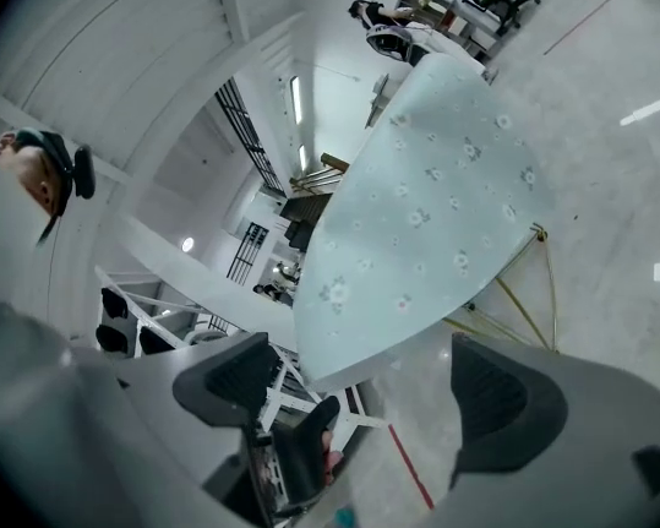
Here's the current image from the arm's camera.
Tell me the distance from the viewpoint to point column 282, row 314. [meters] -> 1.427 meters
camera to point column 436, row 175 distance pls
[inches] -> 5.1 inches
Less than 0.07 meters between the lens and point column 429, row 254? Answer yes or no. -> no
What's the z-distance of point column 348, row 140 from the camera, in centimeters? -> 417.6 centimeters
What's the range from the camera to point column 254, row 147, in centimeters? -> 449.8 centimeters
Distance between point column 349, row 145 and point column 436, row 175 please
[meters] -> 5.242 meters
